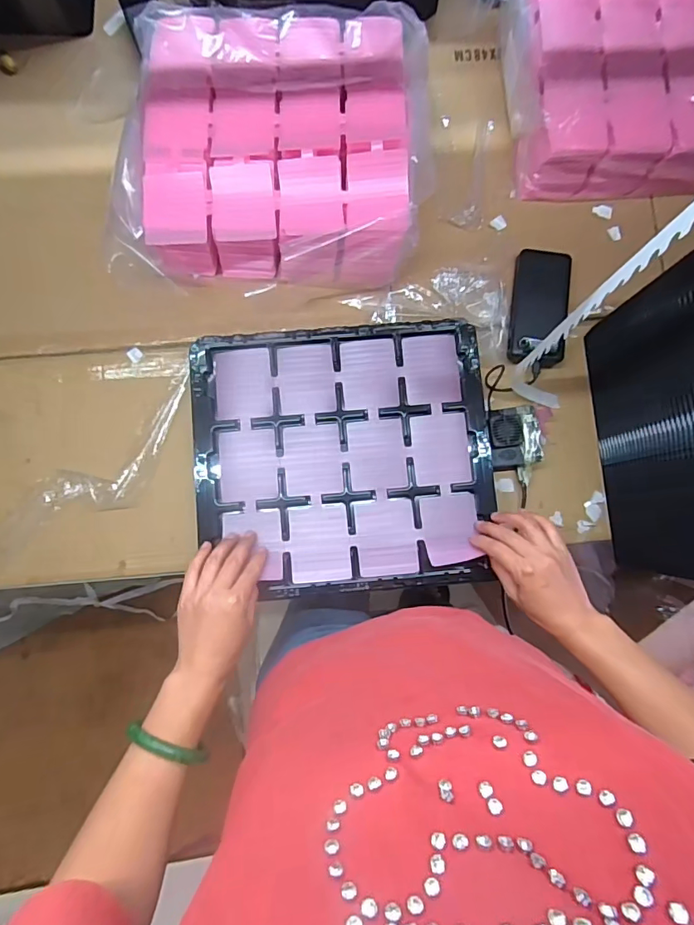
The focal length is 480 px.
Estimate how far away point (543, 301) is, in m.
0.667
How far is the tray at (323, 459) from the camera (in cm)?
60.5
